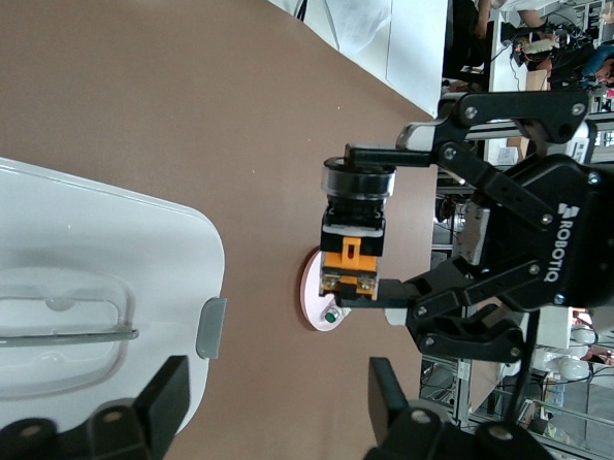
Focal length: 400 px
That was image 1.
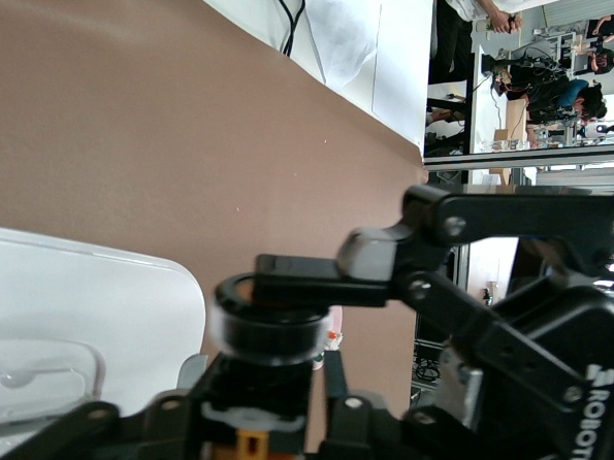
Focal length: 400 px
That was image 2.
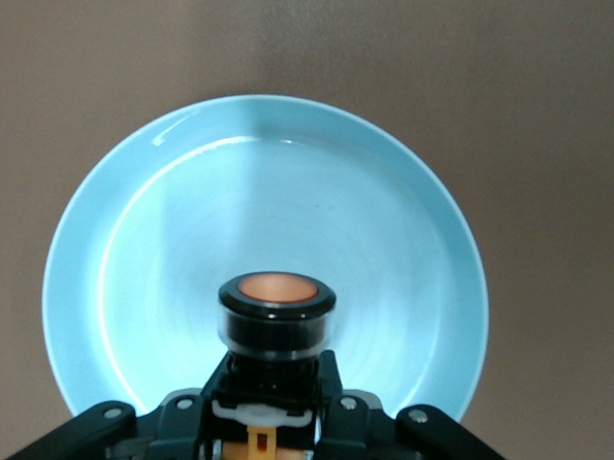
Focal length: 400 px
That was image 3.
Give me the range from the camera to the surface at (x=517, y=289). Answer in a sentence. In camera coordinates, the surface at (x=517, y=289) has a depth of 18.3 centimetres.
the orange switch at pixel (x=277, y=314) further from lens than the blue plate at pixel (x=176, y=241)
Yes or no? No.
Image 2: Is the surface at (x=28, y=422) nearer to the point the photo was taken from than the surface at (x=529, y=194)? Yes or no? No.
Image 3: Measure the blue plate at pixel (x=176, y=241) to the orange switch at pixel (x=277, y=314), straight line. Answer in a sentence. Taking depth into account, the blue plate at pixel (x=176, y=241) and the orange switch at pixel (x=277, y=314) are 8.1 centimetres apart.
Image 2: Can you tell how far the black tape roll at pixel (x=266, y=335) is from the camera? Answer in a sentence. From where the picture was taken, the black tape roll at pixel (x=266, y=335) is about 11.5 centimetres away.
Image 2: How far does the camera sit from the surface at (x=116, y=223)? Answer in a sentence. The camera sees the surface at (x=116, y=223) at a depth of 47.5 centimetres.
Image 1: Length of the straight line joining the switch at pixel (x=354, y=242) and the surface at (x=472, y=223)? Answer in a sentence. The Euclidean distance from the switch at pixel (x=354, y=242) to the surface at (x=472, y=223) measures 6.4 centimetres.
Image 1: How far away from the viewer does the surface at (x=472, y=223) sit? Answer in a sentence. The camera sees the surface at (x=472, y=223) at a depth of 20.5 centimetres.
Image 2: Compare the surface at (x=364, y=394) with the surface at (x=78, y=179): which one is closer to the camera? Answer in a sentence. Comparing how far the surface at (x=364, y=394) and the surface at (x=78, y=179) are from the camera, the nearer is the surface at (x=364, y=394).
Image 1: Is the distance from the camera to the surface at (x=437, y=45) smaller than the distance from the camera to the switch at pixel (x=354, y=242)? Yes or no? No.
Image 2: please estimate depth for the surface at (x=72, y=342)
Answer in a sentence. The surface at (x=72, y=342) appears at a camera distance of 29.7 centimetres.
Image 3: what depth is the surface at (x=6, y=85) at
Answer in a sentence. The distance from the camera to the surface at (x=6, y=85) is 17.8 centimetres.
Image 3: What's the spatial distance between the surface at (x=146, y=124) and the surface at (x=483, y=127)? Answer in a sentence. The surface at (x=146, y=124) and the surface at (x=483, y=127) are 14.9 centimetres apart.
